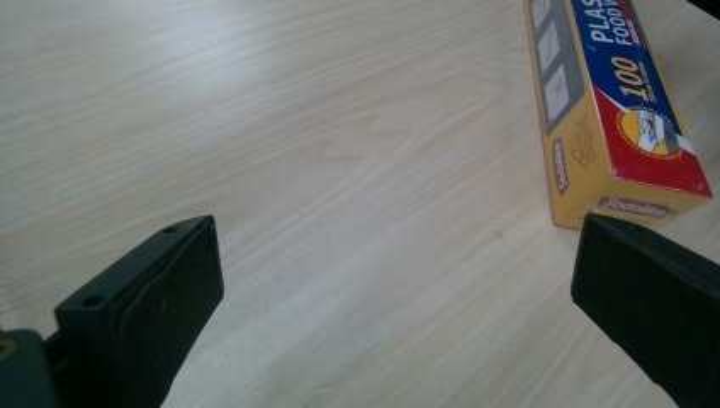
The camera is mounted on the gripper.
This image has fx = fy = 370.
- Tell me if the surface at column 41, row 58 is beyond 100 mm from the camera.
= Yes
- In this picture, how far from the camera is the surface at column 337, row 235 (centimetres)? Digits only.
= 20.2
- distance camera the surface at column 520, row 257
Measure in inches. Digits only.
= 8.2
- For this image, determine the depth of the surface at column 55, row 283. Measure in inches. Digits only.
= 6.7
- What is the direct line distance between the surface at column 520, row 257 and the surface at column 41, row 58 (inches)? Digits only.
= 12.5
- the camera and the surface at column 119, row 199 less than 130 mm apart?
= No
